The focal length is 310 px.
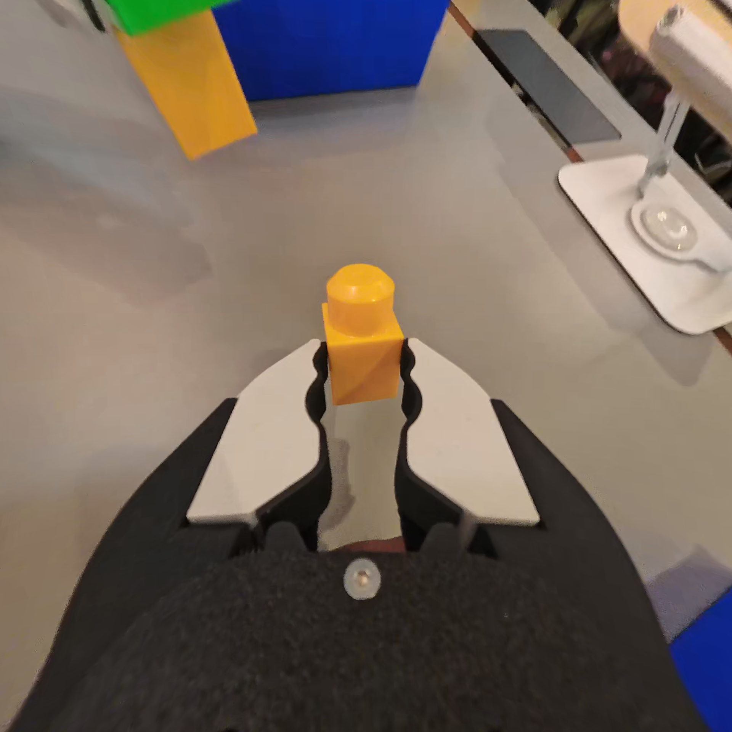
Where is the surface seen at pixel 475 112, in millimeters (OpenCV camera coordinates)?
(134, -308, 373)

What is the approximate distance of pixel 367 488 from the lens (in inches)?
7.72

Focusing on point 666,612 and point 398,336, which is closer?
point 398,336

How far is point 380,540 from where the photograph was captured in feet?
0.61

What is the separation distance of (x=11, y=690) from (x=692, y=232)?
619mm

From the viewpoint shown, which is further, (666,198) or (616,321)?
(666,198)

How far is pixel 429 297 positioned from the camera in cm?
26.0

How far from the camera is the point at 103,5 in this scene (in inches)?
3.32

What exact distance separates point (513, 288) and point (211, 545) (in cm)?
29.4

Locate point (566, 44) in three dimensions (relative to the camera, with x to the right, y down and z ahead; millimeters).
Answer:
(315, -506, 482)

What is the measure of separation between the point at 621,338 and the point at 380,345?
27.1 cm

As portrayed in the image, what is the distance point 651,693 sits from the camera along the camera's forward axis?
0.04 meters

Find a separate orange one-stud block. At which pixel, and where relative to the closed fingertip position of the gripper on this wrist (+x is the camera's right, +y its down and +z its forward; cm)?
[362,356], offset (-0.1, 0.6, -1.8)

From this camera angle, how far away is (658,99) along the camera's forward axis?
1353mm

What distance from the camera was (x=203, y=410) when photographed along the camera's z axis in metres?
0.20

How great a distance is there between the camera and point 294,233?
0.863ft

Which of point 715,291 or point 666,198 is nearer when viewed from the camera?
point 715,291

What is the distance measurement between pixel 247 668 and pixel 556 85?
0.64 metres
